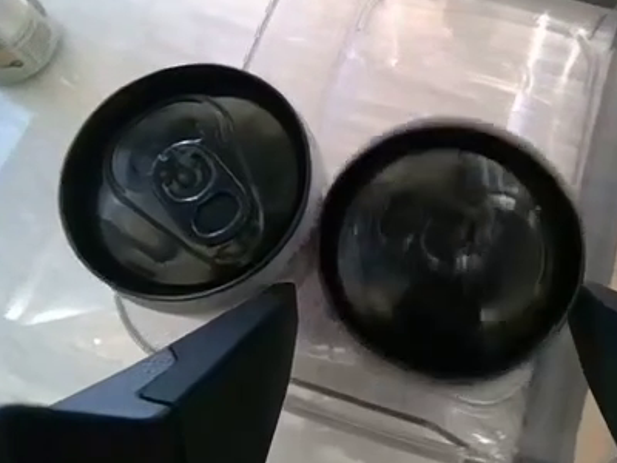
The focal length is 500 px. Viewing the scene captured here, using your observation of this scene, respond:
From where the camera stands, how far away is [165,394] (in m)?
0.07

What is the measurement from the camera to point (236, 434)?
79mm

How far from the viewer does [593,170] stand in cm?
26.0

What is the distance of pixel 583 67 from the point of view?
27.7 cm

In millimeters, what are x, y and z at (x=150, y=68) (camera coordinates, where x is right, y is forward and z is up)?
(-95, 324, 100)

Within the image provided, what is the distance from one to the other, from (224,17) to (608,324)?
0.31 metres

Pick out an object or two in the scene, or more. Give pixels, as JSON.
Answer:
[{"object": "clear bin", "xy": [508, 77]}]

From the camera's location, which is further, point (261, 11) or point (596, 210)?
point (261, 11)

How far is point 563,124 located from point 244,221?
0.692 ft

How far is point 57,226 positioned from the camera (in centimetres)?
30.4

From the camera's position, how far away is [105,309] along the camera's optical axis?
0.29 metres

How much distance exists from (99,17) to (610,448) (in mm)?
384

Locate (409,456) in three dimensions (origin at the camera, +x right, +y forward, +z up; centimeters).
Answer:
(5.0, 24.2, -11.0)

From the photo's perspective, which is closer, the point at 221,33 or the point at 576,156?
the point at 576,156

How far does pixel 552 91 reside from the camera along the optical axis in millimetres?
277

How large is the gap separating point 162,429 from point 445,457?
0.22 meters

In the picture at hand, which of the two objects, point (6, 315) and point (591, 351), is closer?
point (591, 351)

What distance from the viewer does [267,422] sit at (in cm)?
9.1
